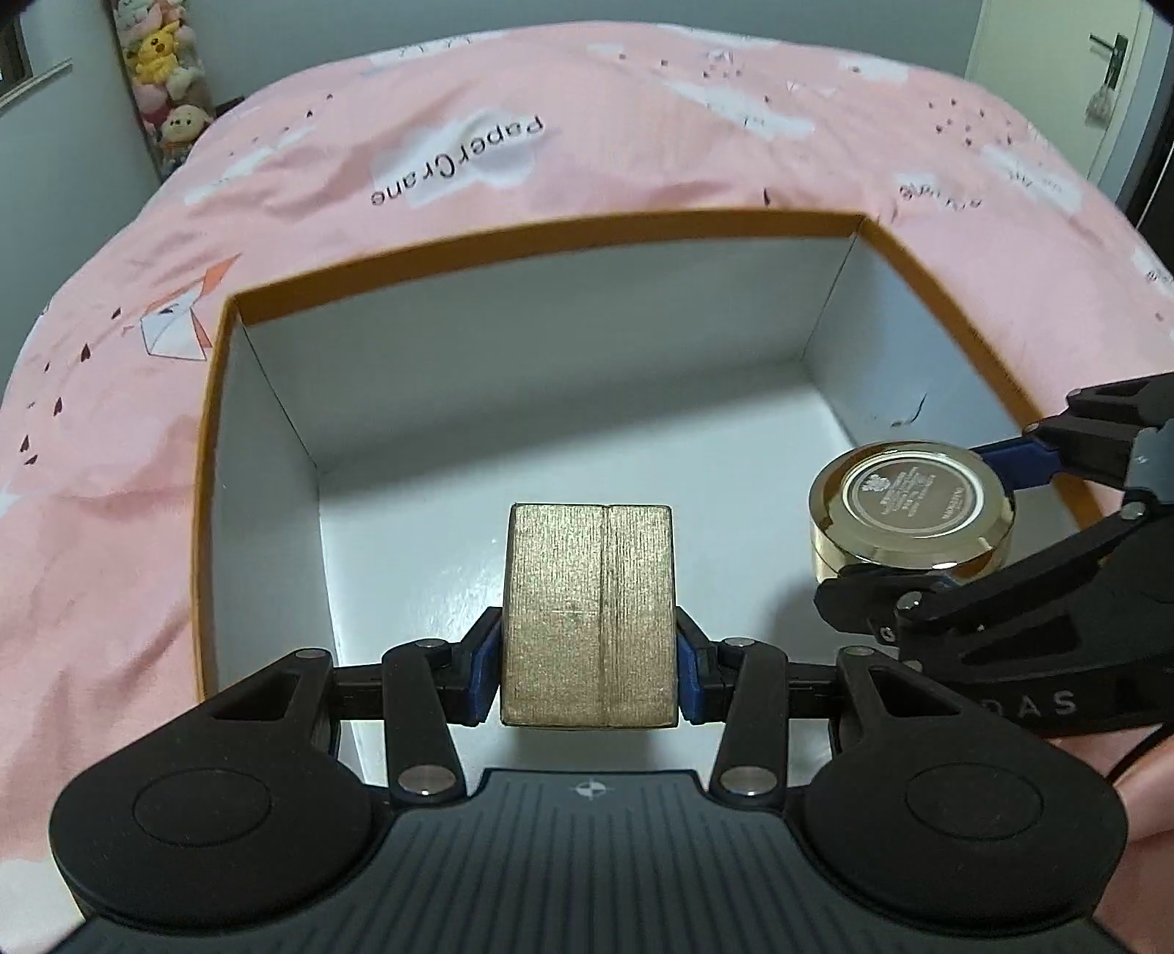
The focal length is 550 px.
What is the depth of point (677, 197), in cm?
38.2
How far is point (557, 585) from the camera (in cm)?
12.7
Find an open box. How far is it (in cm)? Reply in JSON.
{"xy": [221, 412], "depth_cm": 14.8}
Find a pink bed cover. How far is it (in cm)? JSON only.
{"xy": [514, 133], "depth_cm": 40.8}
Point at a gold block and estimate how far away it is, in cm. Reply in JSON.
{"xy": [588, 617], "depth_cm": 12.4}
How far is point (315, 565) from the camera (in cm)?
21.8
